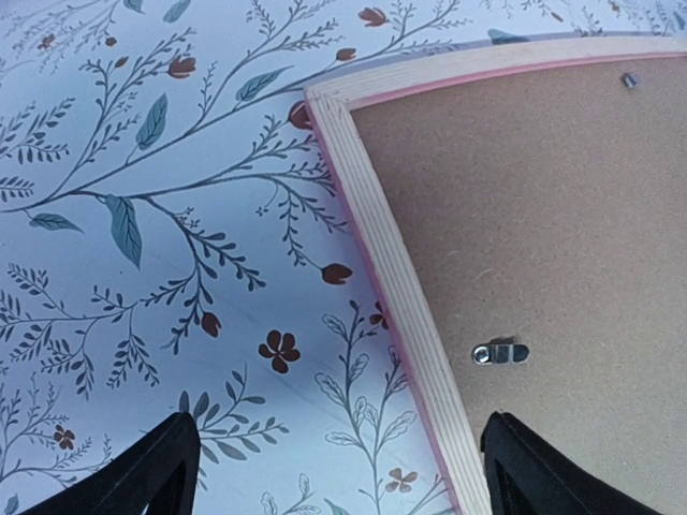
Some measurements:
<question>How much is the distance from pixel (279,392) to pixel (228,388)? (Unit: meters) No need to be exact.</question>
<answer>0.02 meters.</answer>
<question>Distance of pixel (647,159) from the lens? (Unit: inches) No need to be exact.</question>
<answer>6 inches.</answer>
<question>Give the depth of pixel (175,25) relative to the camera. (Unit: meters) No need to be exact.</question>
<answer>0.17 meters.</answer>
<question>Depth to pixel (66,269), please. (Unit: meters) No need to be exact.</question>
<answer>0.15 meters.</answer>
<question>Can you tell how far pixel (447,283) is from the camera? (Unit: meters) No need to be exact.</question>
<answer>0.15 meters.</answer>
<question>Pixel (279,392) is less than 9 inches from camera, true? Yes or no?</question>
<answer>Yes.</answer>
